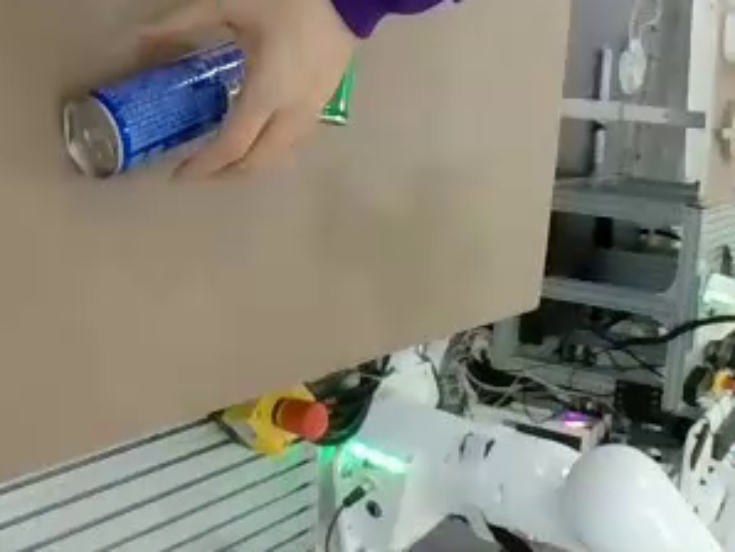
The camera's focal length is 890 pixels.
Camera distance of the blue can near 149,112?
500 millimetres

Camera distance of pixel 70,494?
715 millimetres

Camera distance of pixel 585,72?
3675 millimetres

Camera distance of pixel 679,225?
2657 millimetres

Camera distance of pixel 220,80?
543 millimetres

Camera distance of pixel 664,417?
2723 millimetres

